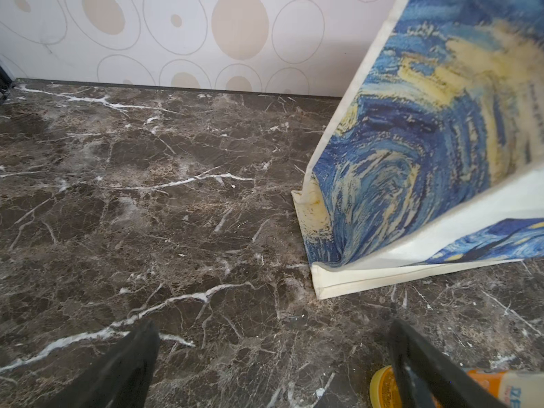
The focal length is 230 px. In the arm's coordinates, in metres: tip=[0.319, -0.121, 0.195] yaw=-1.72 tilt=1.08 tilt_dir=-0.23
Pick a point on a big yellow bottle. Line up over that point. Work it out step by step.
Big yellow bottle: at (525, 390)
Spot straight below the gripper: (246, 356)
Gap right in the image ≈ 0.141 m
Gap up in the image ≈ -0.020 m
Image right, in the arm's axes = (cos(yaw), sin(yaw)) = (cos(-1.72), sin(-1.72)) = (-0.149, -0.989)
Image up, in the arm's axes = (-sin(yaw), cos(yaw)) = (0.989, -0.149)
Move = gap right · image right + gap up · image up = 0.141 · (-0.149, -0.989) + (-0.020) · (0.989, -0.149) = (-0.041, -0.136) m
New position = tip + move = (0.319, -0.121) + (-0.041, -0.136) = (0.278, -0.257) m
Distance to move = √((-0.041)² + (-0.136)²) = 0.142 m
Lined up to begin with (within 0.02 m)? 0.142 ≥ 0.02, so no
